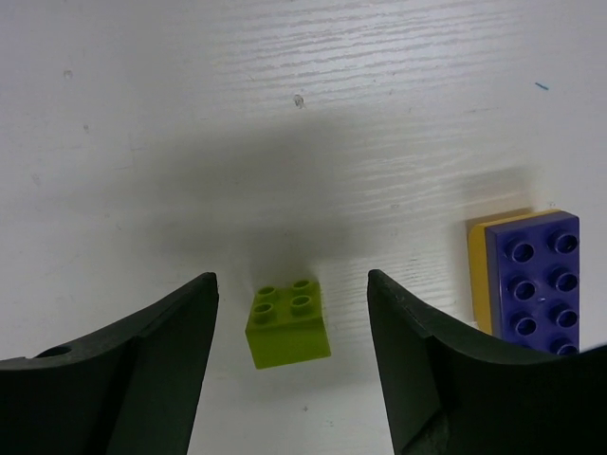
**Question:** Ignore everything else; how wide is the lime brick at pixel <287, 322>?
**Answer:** 3.1 cm

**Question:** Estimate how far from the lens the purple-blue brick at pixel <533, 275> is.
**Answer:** 14.4 cm

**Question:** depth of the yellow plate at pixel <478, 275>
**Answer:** 16.5 cm

